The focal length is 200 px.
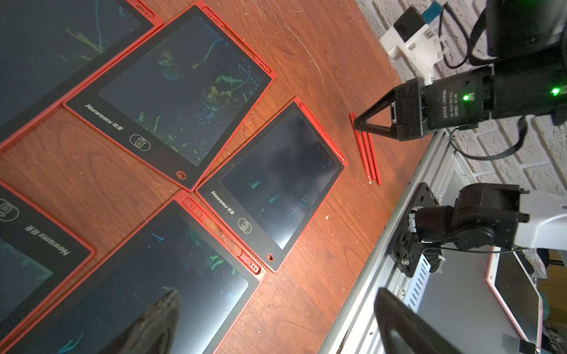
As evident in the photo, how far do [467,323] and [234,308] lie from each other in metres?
0.521

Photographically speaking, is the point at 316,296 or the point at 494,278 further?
the point at 494,278

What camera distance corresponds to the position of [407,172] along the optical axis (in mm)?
435

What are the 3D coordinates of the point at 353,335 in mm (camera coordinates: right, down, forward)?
(109, 212, 293)

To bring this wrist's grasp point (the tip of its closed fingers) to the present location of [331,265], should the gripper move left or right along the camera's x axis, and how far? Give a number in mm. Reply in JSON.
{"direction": "right", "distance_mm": 78}

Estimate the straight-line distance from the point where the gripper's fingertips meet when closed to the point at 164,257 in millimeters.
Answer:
167

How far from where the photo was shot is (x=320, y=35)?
38.9cm

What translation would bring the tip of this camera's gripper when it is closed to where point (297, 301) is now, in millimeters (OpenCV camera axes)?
(23, 100, 171)

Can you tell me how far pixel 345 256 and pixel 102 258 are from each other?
1.001ft

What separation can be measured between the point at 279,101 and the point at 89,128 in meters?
0.233

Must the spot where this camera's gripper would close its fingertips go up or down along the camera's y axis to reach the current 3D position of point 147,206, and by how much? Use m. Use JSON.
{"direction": "up", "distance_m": 0.026}

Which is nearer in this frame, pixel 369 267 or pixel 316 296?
pixel 316 296

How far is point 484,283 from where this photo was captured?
1.606ft

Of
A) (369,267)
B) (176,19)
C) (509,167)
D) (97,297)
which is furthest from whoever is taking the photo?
(509,167)

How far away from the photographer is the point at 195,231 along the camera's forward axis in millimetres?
225

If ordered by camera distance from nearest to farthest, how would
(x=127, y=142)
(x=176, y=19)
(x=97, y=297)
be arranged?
(x=97, y=297)
(x=127, y=142)
(x=176, y=19)

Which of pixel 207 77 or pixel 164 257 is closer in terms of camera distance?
pixel 164 257

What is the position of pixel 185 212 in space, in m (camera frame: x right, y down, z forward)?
(-0.107, 0.033, 0.224)

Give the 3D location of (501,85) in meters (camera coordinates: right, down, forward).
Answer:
(0.227, -0.092, 0.202)

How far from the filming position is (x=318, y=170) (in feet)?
1.055

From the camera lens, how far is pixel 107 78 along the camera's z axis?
0.214m

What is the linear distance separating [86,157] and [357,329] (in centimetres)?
39.7

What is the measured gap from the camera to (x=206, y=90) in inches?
10.30

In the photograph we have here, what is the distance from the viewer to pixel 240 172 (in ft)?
0.856

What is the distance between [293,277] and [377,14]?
0.583 m

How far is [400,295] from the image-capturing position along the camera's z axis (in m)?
0.346

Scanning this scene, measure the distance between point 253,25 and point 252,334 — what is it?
0.414 m
